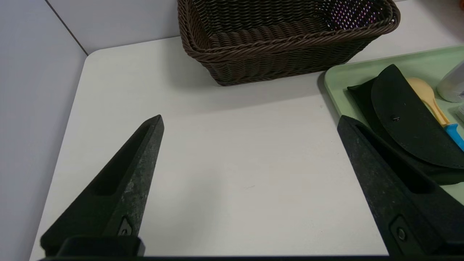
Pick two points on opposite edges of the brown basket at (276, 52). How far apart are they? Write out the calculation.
Physical size: about 25.8 cm
Opposite edges: (182, 42), (369, 42)
Size in pixels = 369 - 182 = 187 px
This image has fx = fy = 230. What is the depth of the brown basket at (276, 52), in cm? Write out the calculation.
Depth = focal length * physical size / size in pixels = 230 * 25.8 / 187 = 31.7 cm
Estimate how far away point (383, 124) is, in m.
0.30
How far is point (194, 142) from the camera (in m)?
0.35
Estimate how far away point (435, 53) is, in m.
0.38
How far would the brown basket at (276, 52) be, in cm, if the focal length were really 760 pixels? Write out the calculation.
Depth = focal length * physical size / size in pixels = 760 * 25.8 / 187 = 104.9 cm
